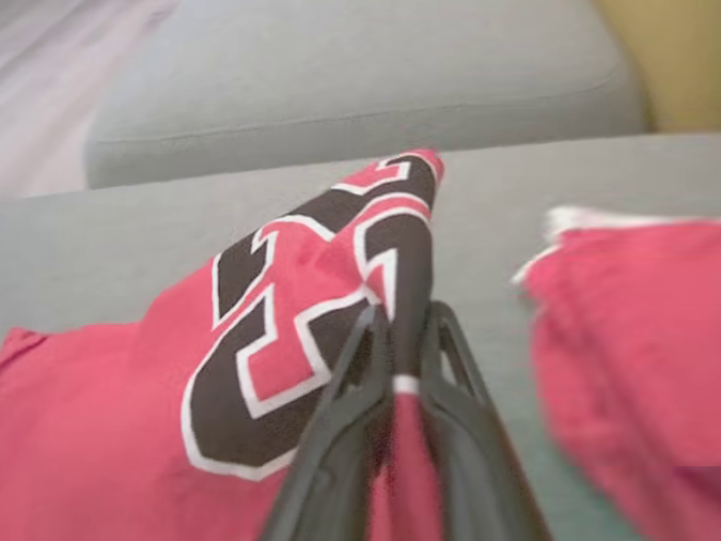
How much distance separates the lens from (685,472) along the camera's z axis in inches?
5.23

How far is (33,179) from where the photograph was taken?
1173 mm

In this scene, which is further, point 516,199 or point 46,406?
point 516,199

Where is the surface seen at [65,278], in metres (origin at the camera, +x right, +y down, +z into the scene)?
(-0.156, 0.004, 0.289)

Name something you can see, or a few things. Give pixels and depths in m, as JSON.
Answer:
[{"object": "garment", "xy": [67, 461], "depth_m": 0.163}]

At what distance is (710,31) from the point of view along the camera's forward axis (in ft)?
1.279

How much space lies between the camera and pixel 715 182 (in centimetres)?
28.2

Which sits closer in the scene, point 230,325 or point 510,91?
point 230,325

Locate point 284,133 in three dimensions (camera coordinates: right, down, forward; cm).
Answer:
(-6.7, -12.2, 47.5)

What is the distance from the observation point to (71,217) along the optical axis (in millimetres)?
343

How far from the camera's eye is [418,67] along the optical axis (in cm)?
46.8

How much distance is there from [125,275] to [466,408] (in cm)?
24.9

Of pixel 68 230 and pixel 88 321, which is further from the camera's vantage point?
pixel 68 230

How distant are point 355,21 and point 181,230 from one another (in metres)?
0.332

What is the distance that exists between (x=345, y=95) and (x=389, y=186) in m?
0.372

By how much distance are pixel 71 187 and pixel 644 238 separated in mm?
1171

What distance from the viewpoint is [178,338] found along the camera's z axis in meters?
0.163

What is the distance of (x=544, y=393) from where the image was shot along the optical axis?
0.626 ft
